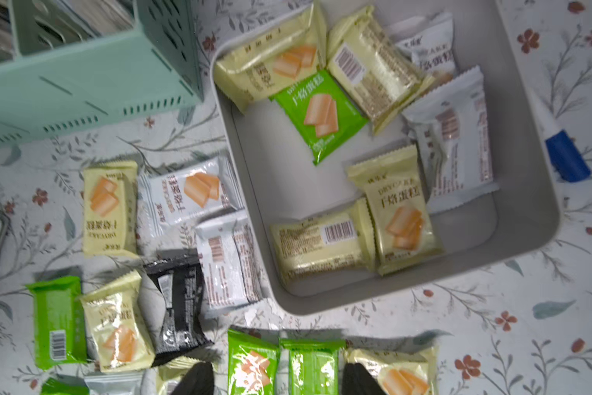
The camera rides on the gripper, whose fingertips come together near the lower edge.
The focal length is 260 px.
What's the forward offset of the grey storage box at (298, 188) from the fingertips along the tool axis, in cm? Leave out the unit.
15.5
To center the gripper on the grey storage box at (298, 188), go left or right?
right
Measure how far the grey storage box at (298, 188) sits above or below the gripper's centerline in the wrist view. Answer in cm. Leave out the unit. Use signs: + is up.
+1.5
